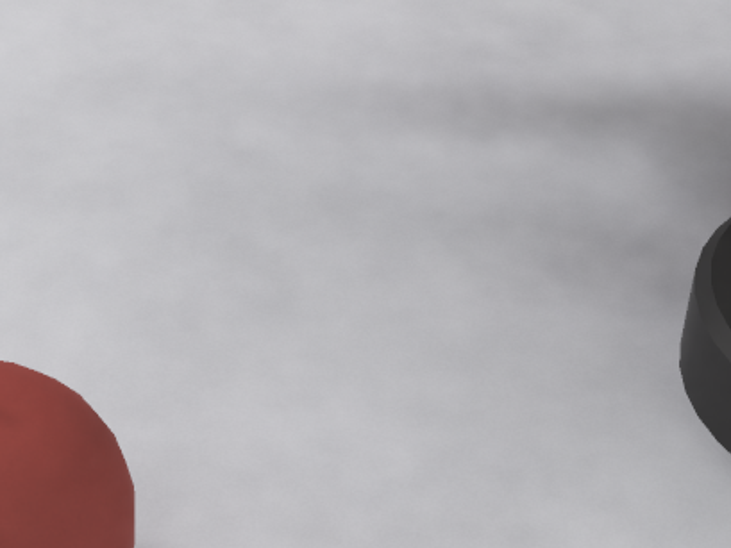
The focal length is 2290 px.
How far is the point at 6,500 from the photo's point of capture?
514 mm

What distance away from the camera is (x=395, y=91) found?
78.7 centimetres

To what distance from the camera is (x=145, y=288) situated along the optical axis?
2.256 ft

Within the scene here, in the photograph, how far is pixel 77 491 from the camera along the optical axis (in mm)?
525

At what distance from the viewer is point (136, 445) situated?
63.0cm

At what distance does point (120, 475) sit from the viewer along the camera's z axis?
0.542 m

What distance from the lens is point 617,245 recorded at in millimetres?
724

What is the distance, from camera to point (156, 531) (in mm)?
603
